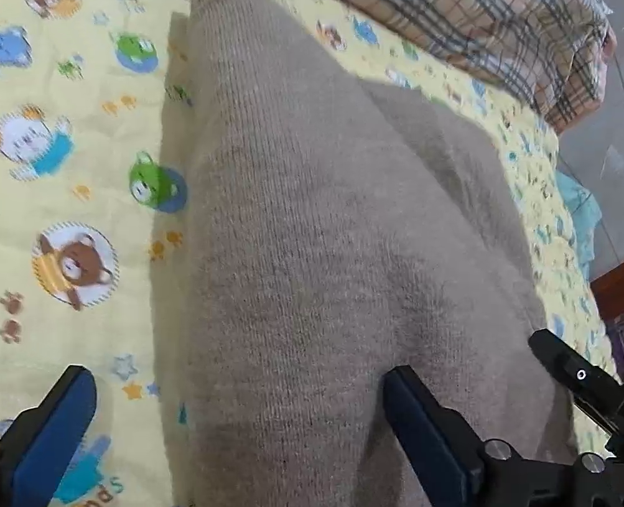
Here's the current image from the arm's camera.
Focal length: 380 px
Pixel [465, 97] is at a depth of forty-four centimetres.
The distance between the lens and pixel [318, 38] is twenty-nine centimetres.
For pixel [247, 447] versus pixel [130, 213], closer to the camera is pixel [247, 447].
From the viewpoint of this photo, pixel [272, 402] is eleven centimetres away.
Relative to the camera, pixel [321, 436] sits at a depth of eleven centimetres.
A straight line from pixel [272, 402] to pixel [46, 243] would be ten centimetres long.
